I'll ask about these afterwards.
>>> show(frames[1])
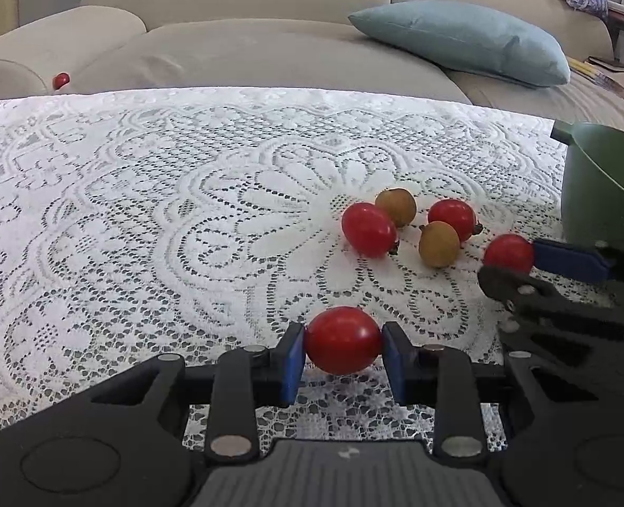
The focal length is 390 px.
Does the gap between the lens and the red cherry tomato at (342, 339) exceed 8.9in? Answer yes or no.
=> no
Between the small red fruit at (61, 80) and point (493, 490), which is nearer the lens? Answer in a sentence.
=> Pretty sure it's point (493, 490).
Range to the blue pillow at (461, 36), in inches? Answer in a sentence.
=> That's 24.6in.
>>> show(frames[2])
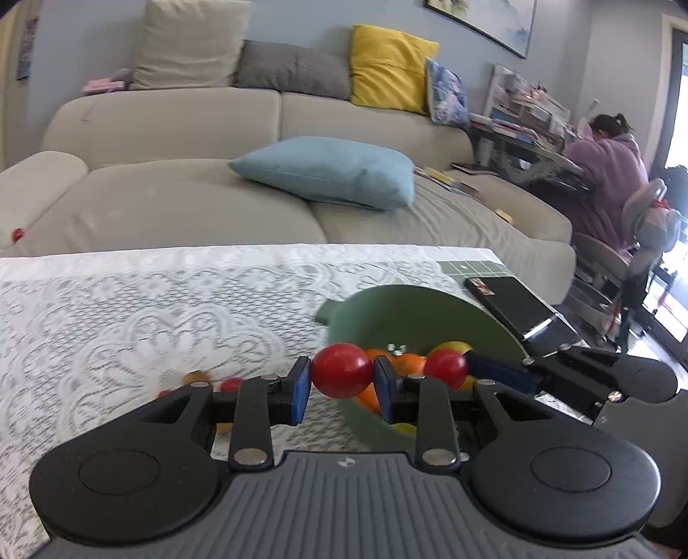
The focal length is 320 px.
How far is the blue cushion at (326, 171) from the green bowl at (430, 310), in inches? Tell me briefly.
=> Approximately 19.1in.
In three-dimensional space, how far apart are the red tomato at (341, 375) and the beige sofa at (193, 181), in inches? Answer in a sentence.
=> I'd say 29.5in.
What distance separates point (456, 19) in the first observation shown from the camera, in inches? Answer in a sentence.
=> Its depth is about 24.8in.
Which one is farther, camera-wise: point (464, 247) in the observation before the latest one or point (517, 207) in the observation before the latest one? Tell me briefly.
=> Farther: point (517, 207) in the observation before the latest one
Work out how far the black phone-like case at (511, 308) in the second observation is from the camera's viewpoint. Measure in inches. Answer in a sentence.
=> The black phone-like case at (511, 308) in the second observation sits about 19.2in away.
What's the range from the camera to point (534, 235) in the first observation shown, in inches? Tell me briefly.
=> Estimated at 10.5in.
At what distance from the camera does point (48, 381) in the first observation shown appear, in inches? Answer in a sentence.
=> Point (48, 381) in the first observation shown sits about 5.9in away.
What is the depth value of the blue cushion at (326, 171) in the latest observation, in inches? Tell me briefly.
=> 28.0in, roughly.
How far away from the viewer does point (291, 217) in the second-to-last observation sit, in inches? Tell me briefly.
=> Close to 10.3in.
